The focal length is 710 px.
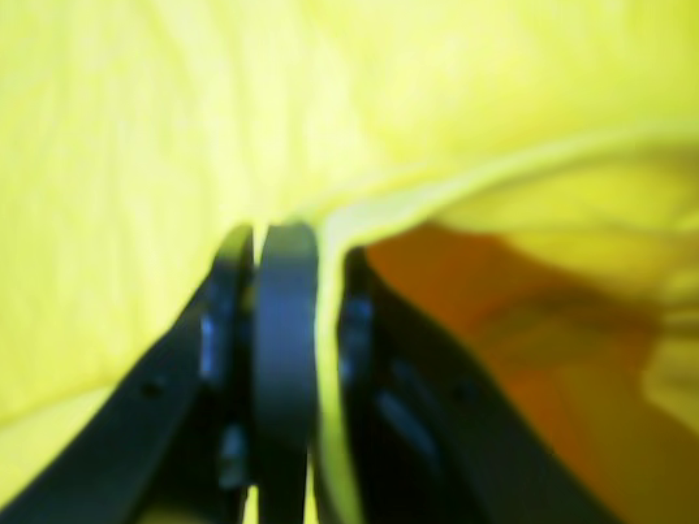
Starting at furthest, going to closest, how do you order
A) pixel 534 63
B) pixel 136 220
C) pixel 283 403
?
1. pixel 136 220
2. pixel 534 63
3. pixel 283 403

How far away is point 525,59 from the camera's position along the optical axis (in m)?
0.216

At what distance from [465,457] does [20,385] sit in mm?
337

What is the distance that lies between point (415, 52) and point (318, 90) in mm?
37

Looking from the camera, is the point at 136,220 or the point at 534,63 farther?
the point at 136,220

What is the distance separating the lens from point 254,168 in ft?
0.878

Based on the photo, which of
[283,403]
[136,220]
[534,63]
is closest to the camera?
[283,403]

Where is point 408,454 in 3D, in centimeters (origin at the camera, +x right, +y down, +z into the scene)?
(0.7, 2.3, 8.2)

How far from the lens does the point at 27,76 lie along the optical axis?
353 millimetres

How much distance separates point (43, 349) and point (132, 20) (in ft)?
0.523

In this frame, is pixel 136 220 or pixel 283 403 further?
pixel 136 220

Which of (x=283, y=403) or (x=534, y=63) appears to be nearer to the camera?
(x=283, y=403)

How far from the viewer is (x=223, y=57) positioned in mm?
276

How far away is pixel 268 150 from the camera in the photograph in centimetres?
26.4

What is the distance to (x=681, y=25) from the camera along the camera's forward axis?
0.631ft

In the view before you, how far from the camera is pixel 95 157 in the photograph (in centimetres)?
32.0

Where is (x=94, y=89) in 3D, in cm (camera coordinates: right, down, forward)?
(-11.5, -7.7, 32.2)

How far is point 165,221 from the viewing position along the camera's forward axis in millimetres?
293

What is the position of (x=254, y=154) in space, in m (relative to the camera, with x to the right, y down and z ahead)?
(-0.036, -0.039, 0.268)

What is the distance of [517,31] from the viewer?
0.218 m

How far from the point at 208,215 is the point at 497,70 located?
0.121m

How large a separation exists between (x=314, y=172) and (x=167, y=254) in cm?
7.8

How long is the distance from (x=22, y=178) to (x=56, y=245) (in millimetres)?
45
